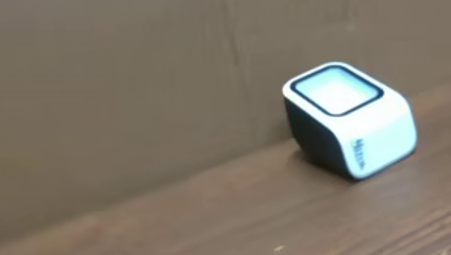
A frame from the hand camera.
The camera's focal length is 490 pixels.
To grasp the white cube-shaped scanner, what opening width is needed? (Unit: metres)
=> 0.115
